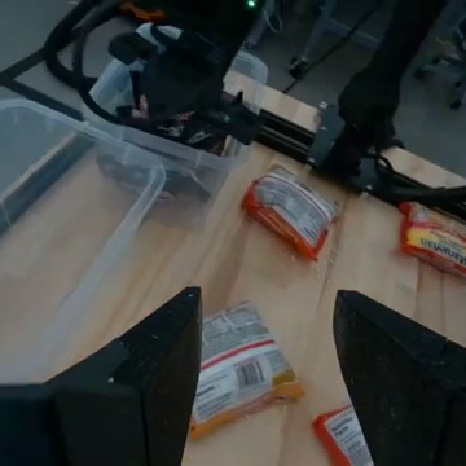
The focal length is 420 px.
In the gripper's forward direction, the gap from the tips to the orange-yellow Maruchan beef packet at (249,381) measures 247 mm.
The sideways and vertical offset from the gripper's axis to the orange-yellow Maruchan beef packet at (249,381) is 2 mm right and 222 mm down.
